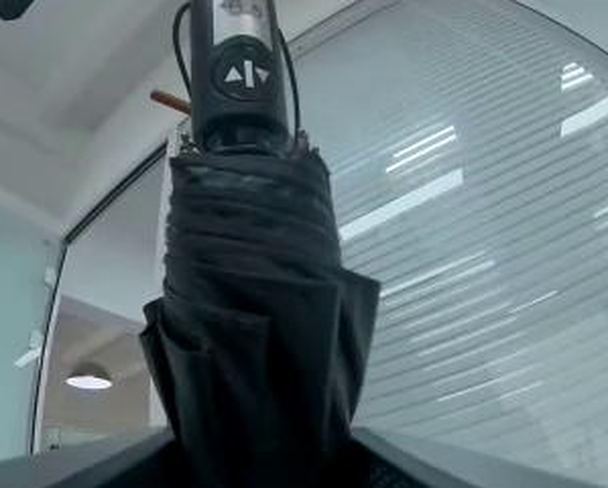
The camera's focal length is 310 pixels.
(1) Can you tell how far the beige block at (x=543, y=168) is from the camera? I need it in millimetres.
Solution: Not in the image
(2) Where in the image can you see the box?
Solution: No box in this image
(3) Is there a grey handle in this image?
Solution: Yes
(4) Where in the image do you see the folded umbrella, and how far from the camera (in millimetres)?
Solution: (x=253, y=316), 78mm
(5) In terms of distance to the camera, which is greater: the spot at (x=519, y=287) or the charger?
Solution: Not in the image
